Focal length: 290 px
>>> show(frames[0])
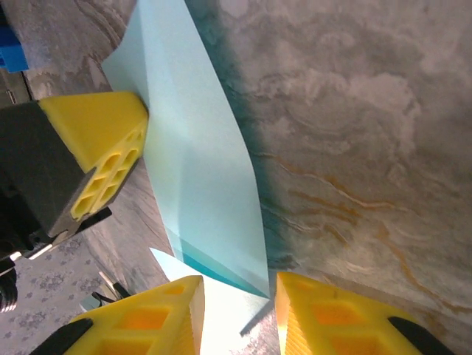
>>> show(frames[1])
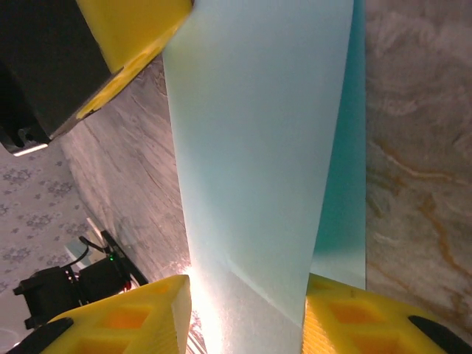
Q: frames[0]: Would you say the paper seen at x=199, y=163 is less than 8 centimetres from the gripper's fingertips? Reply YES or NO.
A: YES
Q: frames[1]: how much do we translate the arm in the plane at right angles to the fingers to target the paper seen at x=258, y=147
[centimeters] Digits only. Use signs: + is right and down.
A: 0.7, -3.8
